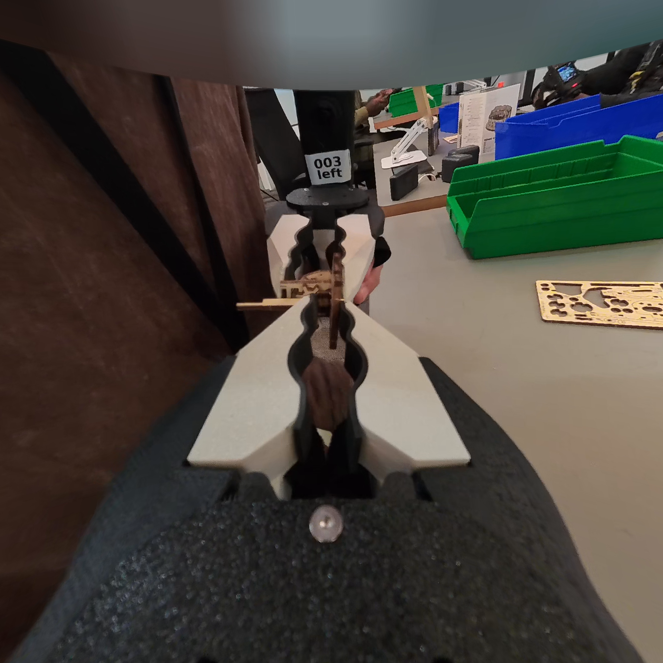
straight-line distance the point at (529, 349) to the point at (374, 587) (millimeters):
347
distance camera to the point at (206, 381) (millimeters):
86
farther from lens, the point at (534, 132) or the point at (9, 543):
point at (534, 132)
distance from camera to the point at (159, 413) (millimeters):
169
